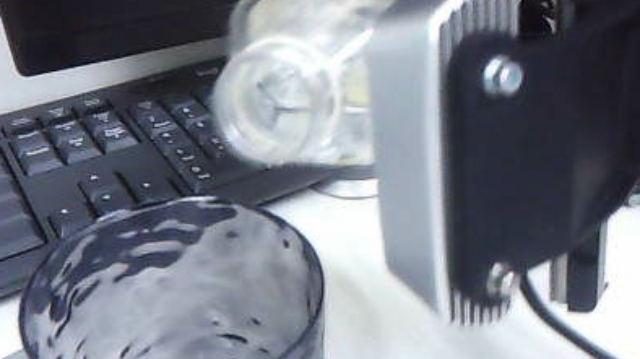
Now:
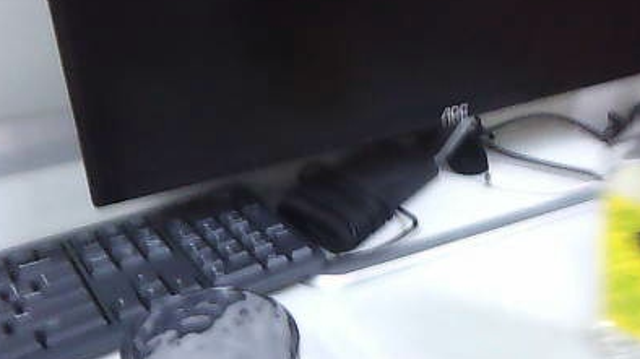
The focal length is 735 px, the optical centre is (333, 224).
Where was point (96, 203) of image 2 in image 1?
[22, 74]
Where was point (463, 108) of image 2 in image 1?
out of view
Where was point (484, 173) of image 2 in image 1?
hidden
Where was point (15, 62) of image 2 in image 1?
out of view
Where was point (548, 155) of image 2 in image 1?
hidden
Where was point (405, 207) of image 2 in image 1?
hidden
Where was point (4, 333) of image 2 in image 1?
out of view
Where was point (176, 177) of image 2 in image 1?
[138, 36]
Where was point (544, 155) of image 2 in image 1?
hidden
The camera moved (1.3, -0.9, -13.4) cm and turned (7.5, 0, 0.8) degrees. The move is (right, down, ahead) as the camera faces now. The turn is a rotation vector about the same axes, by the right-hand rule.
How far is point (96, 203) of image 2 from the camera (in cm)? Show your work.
Same point in image 1: (22, 74)
Lens distortion: small
With the camera's turn undone = (22, 74) rotated by (-7.5, 0, -0.8) degrees = (26, 176)
Shift in x = 26 - 96 = -70 px
Pixels from centre = 26 - 333 = -307 px
Depth = (focal length · move right - pixels from centre · move ahead) / shift = (735 · 1.3 - (-307) · (-13.4)) / (-70) = (955.5 - 4113.8) / (-70) = -3158.3 / (-70) = 45.1 cm
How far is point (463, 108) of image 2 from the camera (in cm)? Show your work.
Same point in image 1: out of view, so can't triangulate
Depth ≈ 54.8 cm
